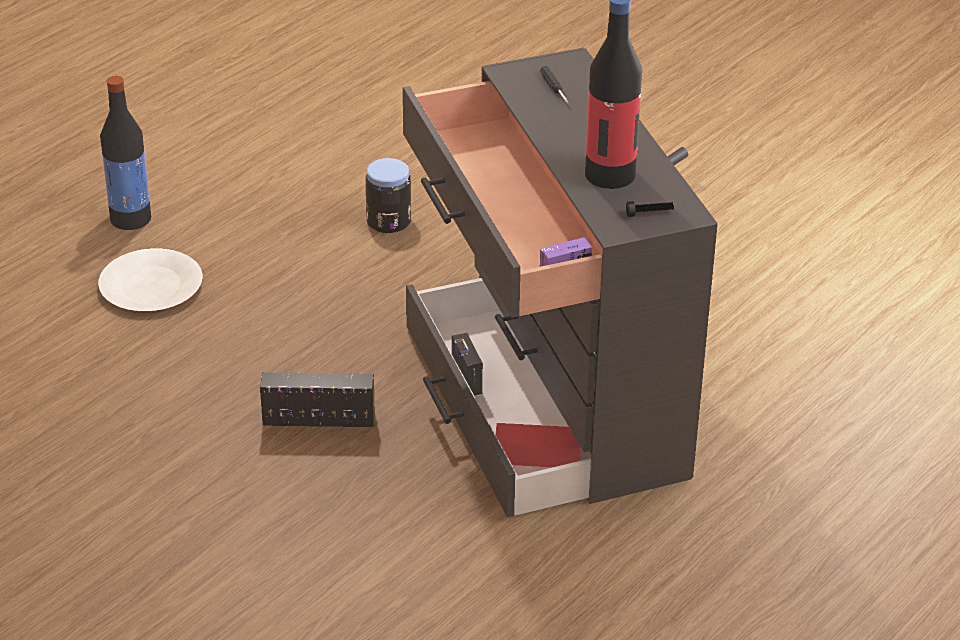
Operator: Less than 8ft between the lens and the bolt at pixel [646, 207]? Answer yes or no.
Robot: no
Operator: From where this photo was taken, how far away is the box at pixel [468, 362]? Report lengths in feet.
Robot: 11.6ft
Operator: distance camera the bottle at pixel [124, 163]
Report lengths in feet.
Robot: 12.6ft
Operator: The spot at [301, 63] or the plate at pixel [150, 279]: which one is farther away from the camera?
Robot: the spot at [301, 63]
Operator: The spot at [519, 610] further away than the spot at [127, 161]? Answer yes or no.
Robot: no
Operator: Measure the straight-line distance from the box at pixel [468, 362] to the spot at [544, 425]. Report lengths in feet.
Robot: 0.6ft
Operator: Which lies at the greater depth: the spot at [184, 545] or the spot at [475, 39]?
Robot: the spot at [475, 39]
Operator: How far apart are the bolt at pixel [646, 207] and the plate at pixel [150, 279] in real space, point to point? Report lengths in feet.
Robot: 3.6ft
